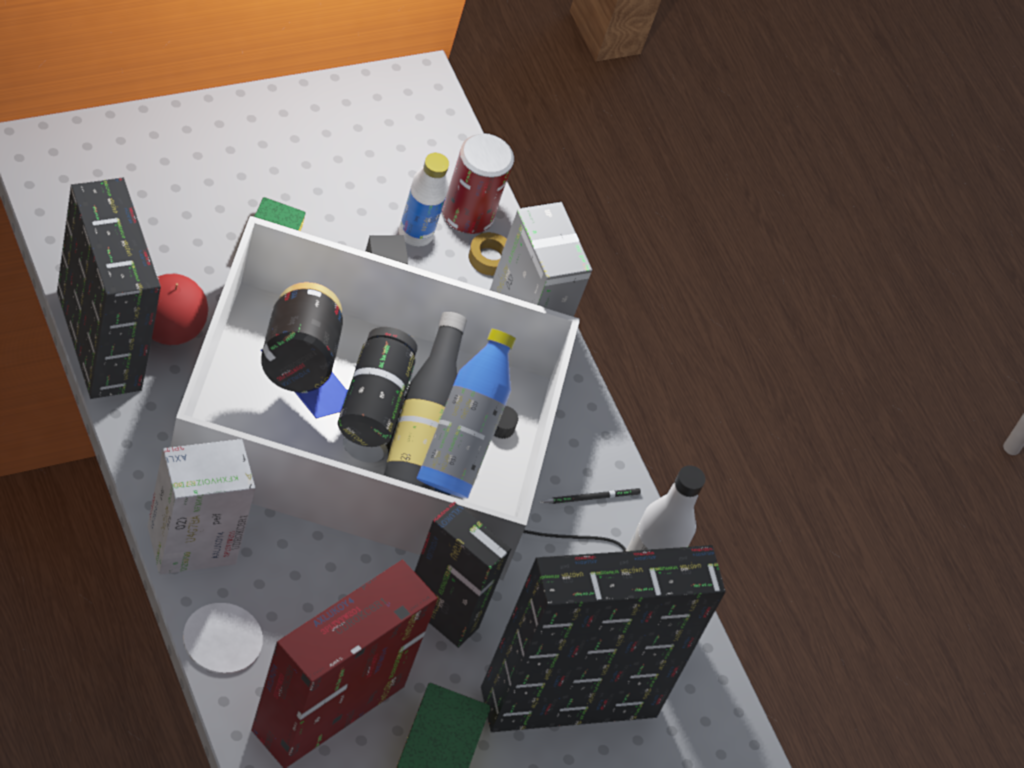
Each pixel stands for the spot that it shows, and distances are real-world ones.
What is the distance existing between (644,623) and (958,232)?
2.008m

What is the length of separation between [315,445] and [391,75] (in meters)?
0.591

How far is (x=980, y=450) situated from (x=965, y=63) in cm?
85.6

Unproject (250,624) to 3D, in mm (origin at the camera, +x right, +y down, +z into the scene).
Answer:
(-286, 263, 2941)

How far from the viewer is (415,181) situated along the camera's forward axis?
10.582ft

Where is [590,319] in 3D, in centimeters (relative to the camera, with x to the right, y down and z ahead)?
(12.7, -10.4, 434.4)

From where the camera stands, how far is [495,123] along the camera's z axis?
14.901ft

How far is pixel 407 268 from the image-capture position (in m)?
3.122

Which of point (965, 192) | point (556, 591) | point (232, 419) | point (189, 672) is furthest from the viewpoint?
point (965, 192)

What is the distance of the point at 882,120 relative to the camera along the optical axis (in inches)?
186.66

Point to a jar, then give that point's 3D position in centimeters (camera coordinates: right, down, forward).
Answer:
(377,387), at (-15.1, 0.4, 301.4)

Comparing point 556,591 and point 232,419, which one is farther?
point 232,419

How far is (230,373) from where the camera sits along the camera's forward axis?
312.7 centimetres

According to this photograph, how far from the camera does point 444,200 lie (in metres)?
3.248

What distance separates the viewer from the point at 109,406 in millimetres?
3069

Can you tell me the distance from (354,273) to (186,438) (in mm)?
316

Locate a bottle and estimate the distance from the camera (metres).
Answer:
(426, 403), 3.048 metres

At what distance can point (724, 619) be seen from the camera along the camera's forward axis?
406.9 centimetres
